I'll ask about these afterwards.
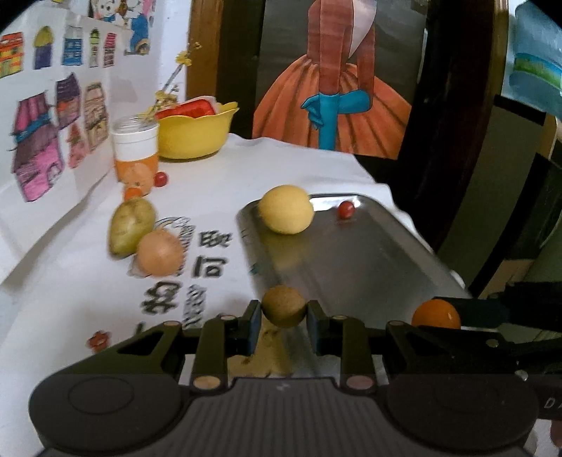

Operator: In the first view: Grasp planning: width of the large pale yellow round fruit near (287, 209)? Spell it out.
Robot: Six centimetres.
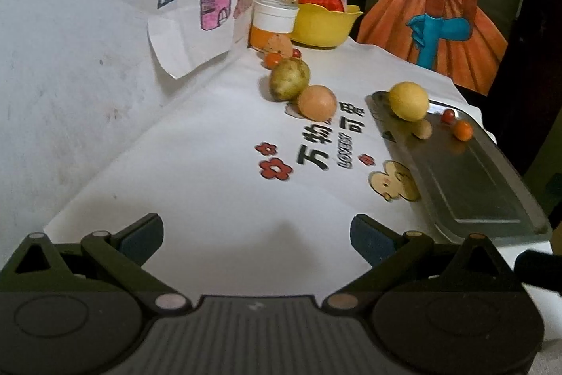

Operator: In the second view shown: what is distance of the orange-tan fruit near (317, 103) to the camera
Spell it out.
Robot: Thirty-four centimetres.
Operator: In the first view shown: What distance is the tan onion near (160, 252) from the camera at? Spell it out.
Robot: Twenty-two centimetres.
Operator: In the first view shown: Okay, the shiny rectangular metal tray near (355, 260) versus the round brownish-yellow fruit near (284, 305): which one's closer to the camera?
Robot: The round brownish-yellow fruit.
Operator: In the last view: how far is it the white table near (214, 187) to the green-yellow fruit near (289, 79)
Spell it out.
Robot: Nineteen centimetres.
